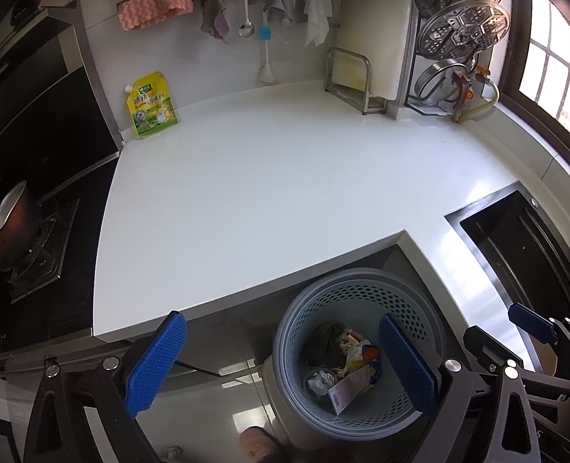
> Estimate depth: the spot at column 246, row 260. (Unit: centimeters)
30.5
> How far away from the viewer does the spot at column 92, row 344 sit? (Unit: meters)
0.245
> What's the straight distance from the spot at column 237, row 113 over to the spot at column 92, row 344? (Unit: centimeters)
62.6
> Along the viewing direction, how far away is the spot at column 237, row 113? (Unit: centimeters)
59.7
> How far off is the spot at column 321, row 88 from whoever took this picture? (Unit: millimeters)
698
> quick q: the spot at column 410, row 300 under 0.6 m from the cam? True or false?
True
